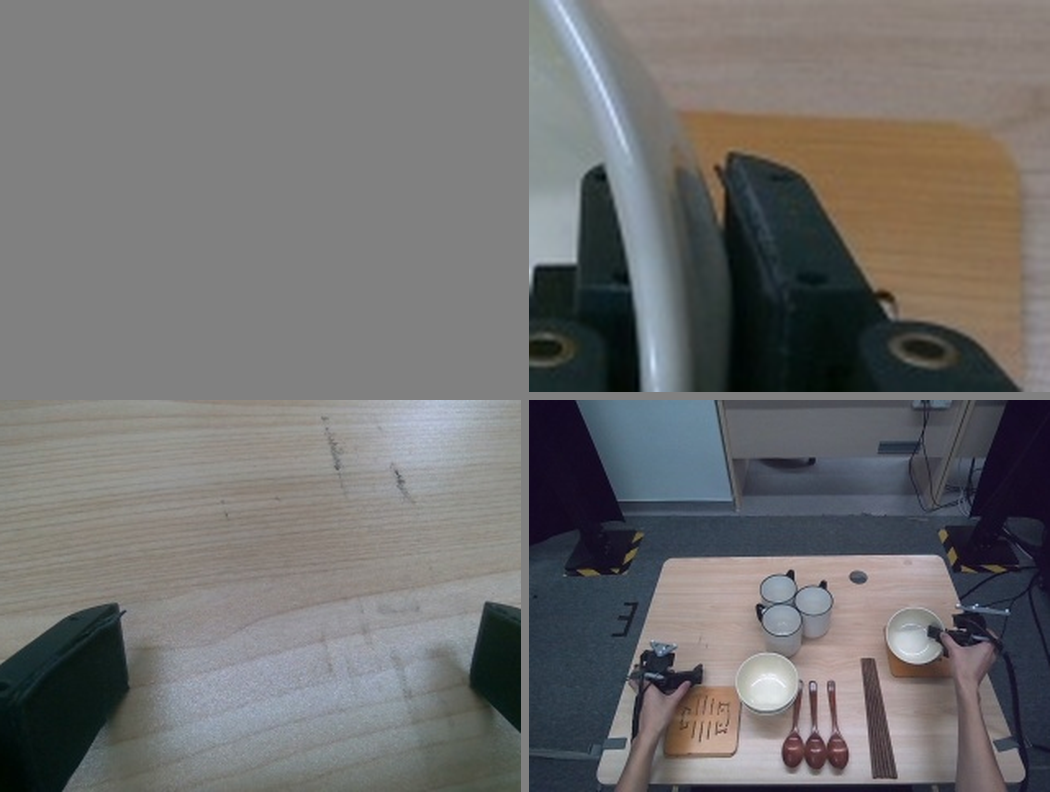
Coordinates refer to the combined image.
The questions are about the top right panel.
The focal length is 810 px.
### I'd like the distance from the camera to the spot at [966, 131].
175mm

### I'd like the distance from the camera to the coaster located at [911, 227].
166mm

### distance from camera to the spot at [852, 87]?
184mm

